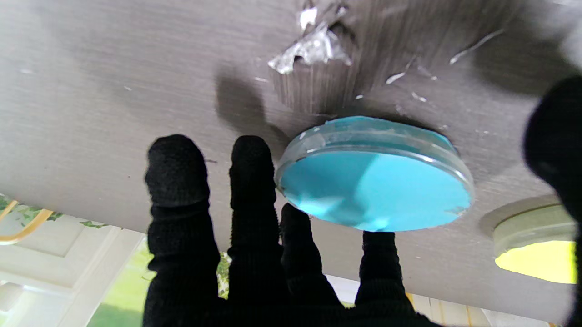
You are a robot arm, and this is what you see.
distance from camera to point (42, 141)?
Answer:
Approximately 7.2 in.
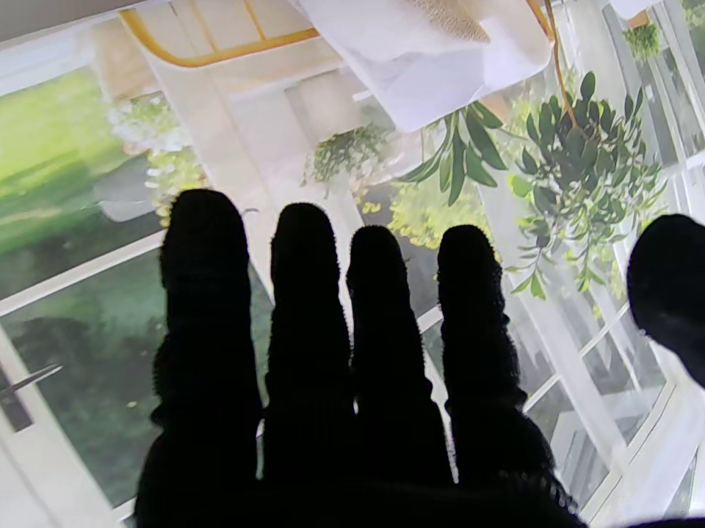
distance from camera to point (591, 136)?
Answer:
Approximately 23.6 in.
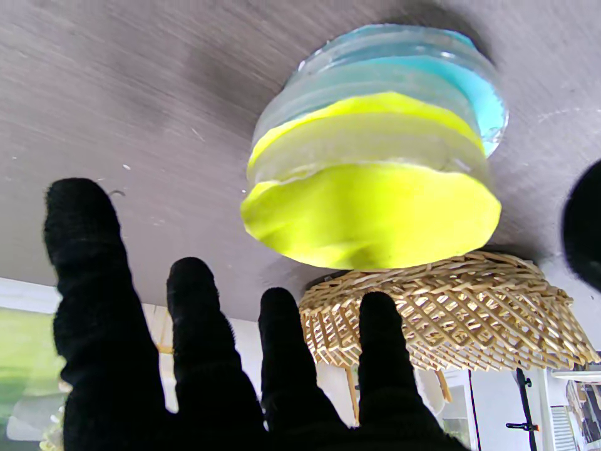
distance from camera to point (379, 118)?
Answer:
Approximately 3.8 in.
